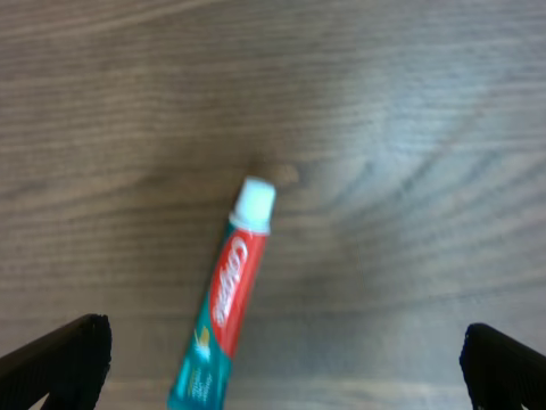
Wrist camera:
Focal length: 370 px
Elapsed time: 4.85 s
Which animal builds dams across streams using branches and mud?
The beaver
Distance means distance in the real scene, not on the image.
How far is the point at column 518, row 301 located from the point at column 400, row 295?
approximately 6.1 cm
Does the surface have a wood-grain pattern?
Yes, wavy wood grain runs across it.
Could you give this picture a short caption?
Colgate tube on a wooden surface
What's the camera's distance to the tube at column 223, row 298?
approximately 19.5 cm
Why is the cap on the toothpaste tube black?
It isn't black; the cap is white.
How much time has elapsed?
4.85 s
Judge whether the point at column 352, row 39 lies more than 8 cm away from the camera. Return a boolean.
true
